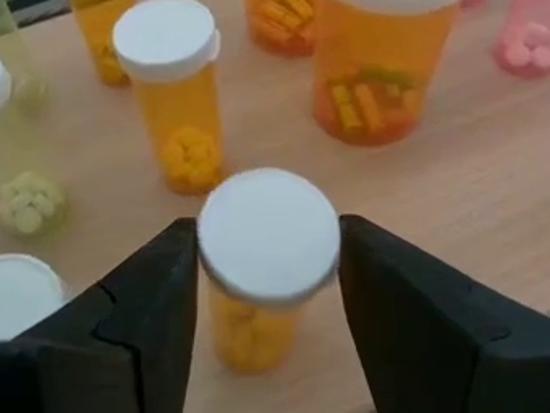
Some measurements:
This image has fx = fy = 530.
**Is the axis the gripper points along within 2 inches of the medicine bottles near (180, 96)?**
Yes.

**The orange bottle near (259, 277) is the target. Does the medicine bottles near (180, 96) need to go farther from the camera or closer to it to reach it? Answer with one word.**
Closer.

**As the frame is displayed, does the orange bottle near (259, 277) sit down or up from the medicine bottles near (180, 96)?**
Down.

